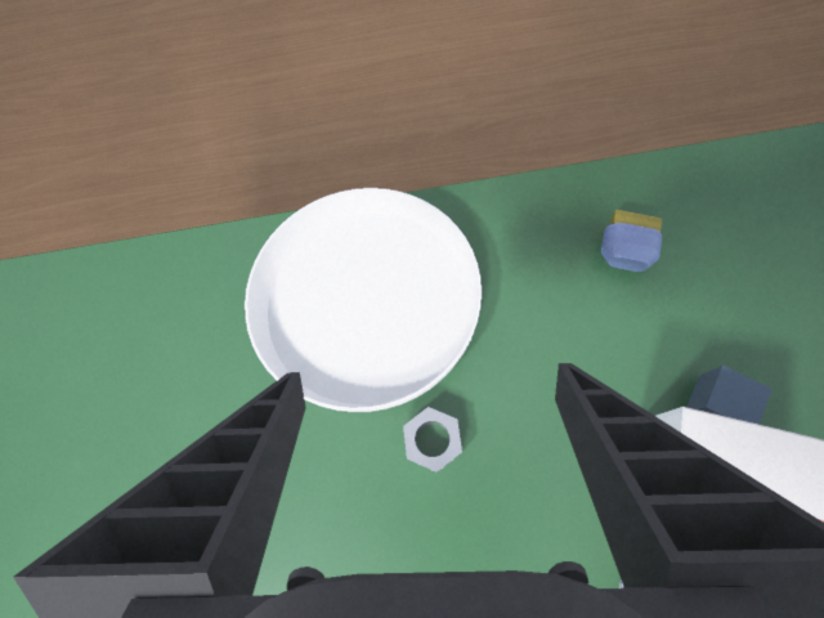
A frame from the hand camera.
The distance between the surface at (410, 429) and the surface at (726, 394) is 14.2 centimeters.
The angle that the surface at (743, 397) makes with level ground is 0°.
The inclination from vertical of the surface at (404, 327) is 90°.
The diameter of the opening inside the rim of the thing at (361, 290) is 11.9 centimeters.
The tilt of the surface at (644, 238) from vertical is 89°.
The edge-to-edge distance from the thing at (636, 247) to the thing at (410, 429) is 11.6 centimeters.
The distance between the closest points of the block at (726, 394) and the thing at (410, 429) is 10.9 centimeters.
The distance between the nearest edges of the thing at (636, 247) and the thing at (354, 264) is 6.8 centimeters.
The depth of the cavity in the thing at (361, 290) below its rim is 1.8 centimeters.
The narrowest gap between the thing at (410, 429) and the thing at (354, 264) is 0.7 centimeters.
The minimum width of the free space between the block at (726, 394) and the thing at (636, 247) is 5.8 centimeters.
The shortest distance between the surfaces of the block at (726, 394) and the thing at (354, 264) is 10.7 centimeters.
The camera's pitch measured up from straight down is 20°.
